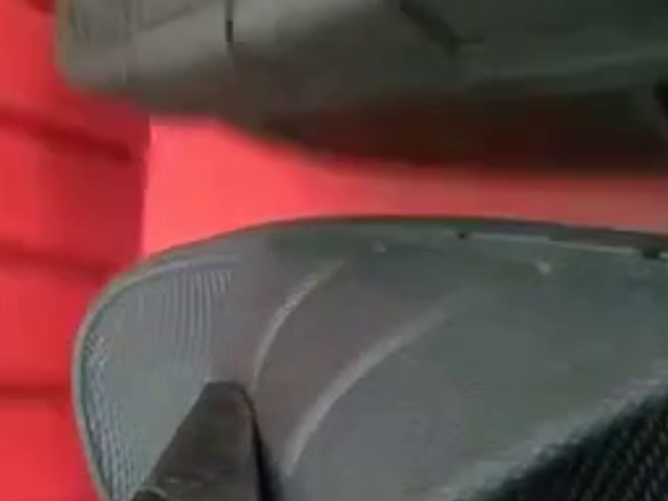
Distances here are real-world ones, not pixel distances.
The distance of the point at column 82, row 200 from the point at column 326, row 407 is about 6.1 in.
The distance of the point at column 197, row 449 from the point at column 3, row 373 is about 5.3 in.
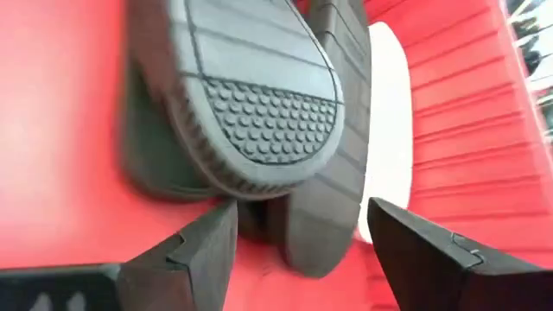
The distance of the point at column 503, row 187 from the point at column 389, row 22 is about 9.6 in.
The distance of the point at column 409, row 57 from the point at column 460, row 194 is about 7.0 in.
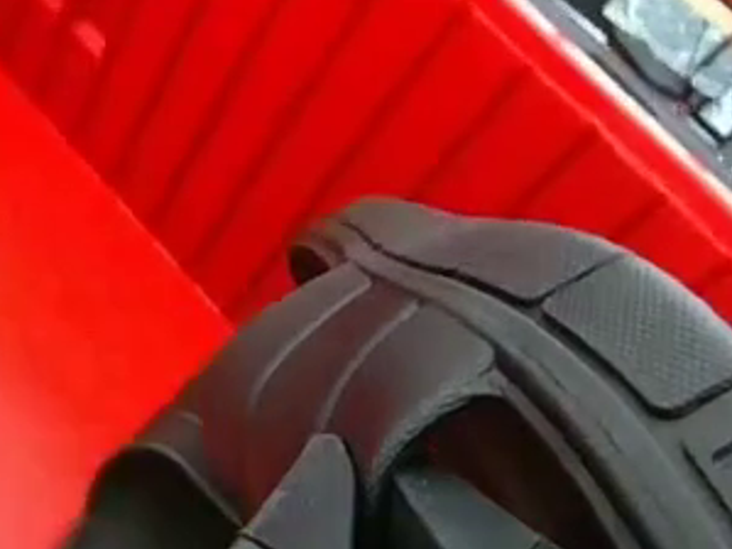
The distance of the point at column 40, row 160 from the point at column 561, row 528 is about 14.3 in.
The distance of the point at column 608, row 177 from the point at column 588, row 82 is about 1.4 in.
